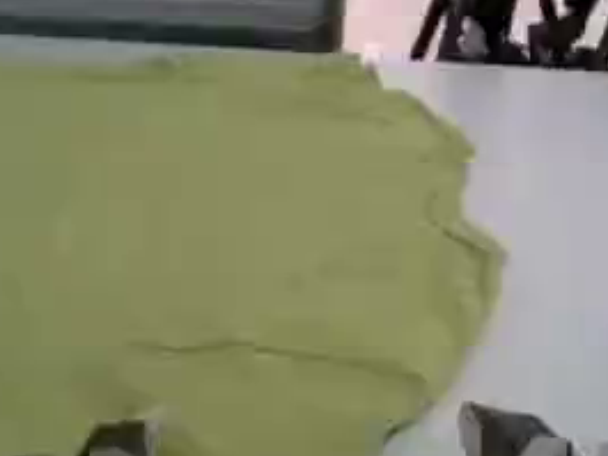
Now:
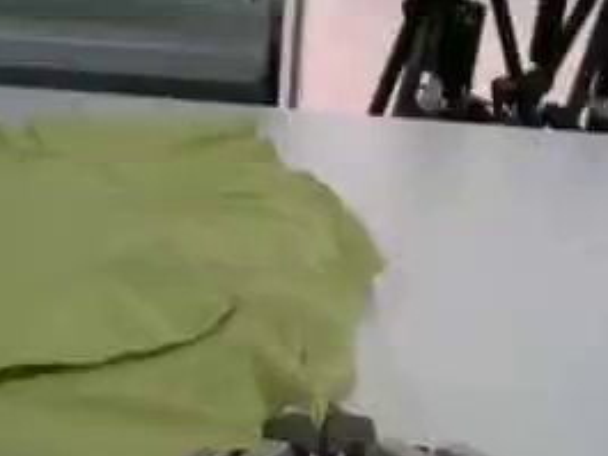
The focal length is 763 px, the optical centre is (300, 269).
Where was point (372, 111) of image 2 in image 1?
[414, 57]
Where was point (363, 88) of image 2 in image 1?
[403, 36]
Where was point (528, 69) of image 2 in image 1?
[562, 15]
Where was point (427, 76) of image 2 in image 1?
[468, 23]
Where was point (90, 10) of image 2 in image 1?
out of view
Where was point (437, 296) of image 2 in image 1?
[503, 198]
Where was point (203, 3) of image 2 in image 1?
out of view
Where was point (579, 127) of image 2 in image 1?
out of view
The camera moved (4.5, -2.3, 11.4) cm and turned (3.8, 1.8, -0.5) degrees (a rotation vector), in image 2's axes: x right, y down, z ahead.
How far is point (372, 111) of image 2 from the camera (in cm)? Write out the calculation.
Match in image 1: (414, 57)
Lens distortion: small
With the camera's turn undone = (414, 57) rotated by (-3.8, -1.8, 0.5) degrees = (390, 112)
Disparity in x = 390 - 372 = 18 px
Pixels from centre = 390 - 300 = 90 px
Depth = (focal length · move right - pixels from centre · move ahead) / disparity = (763 · 4.5 - 90 · 11.4) / 18 = (3433.5 - 1026) / 18 = 2407.5 / 18 = 133.8 cm
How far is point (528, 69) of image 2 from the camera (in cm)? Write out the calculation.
Match in image 1: (562, 15)
Lens distortion: small
With the camera's turn undone = (562, 15) rotated by (-3.8, -1.8, 0.5) degrees = (533, 74)
Disparity in x = 533 - 528 = 5 px, too small to triangulate
Depth by eye ≈ 113.6 cm
